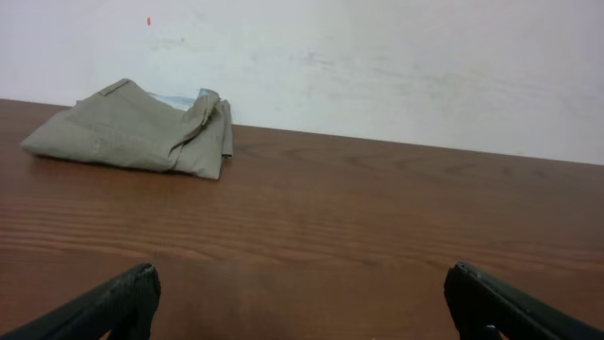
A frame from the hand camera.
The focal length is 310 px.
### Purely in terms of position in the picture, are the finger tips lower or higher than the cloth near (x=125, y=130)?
lower

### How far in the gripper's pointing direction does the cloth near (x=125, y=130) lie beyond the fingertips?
~32.3 cm

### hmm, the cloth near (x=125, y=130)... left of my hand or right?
left

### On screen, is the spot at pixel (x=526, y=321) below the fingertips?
yes

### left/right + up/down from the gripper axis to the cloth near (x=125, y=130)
24.2 cm left, 6.1 cm down

